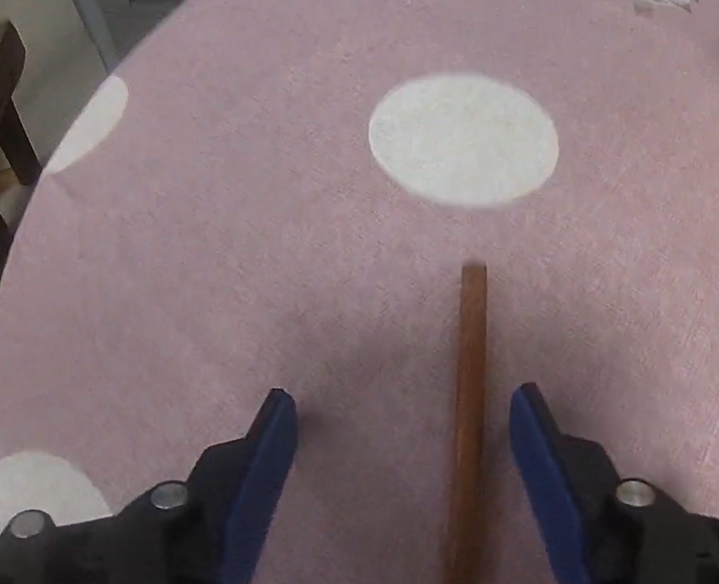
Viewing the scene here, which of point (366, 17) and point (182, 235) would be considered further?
point (366, 17)

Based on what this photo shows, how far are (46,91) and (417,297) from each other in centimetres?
85.1

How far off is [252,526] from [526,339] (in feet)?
0.290

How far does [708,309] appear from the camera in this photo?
132 mm

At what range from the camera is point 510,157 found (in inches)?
6.69

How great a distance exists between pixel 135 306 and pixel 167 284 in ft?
0.042

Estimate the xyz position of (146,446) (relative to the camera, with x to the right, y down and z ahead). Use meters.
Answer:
(-0.061, 0.044, 0.131)

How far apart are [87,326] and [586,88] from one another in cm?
21.2

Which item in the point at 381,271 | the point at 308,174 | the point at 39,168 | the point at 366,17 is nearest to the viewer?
the point at 381,271

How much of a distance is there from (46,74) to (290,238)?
0.808 m

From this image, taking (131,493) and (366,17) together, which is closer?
(131,493)

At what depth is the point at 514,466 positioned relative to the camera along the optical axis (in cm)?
11.9

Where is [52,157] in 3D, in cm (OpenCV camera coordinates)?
(-14.3, -5.9, 20.0)

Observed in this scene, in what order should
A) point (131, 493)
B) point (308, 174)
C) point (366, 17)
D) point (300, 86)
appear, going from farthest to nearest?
point (366, 17) > point (300, 86) > point (308, 174) > point (131, 493)

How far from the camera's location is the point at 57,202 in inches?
7.25

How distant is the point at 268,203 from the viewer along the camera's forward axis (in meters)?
0.170

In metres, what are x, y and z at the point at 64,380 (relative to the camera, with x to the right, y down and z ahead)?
(-0.095, 0.029, 0.143)

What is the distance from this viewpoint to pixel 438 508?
0.116 metres

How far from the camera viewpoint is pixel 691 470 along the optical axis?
0.360ft

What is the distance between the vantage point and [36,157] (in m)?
0.353

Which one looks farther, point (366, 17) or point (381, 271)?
point (366, 17)

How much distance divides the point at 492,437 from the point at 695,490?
5.9 centimetres

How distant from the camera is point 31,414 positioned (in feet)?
0.454
